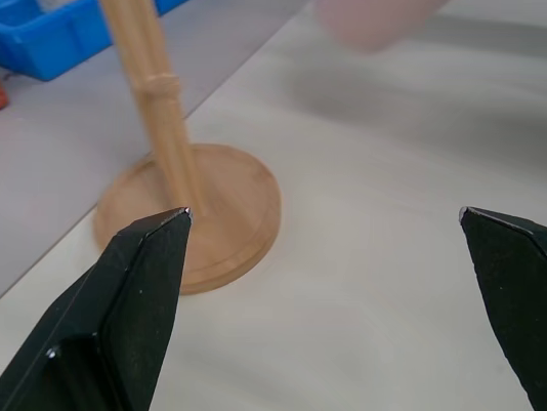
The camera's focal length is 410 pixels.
camera distance: the point at (x=159, y=370) less than the point at (x=131, y=171)? Answer yes or no. Yes.
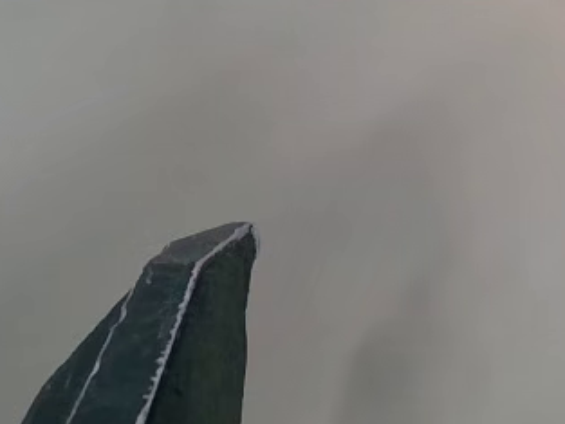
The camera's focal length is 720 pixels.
camera distance: the point at (x=398, y=204) less than the point at (x=204, y=242)? Answer yes or no. No.
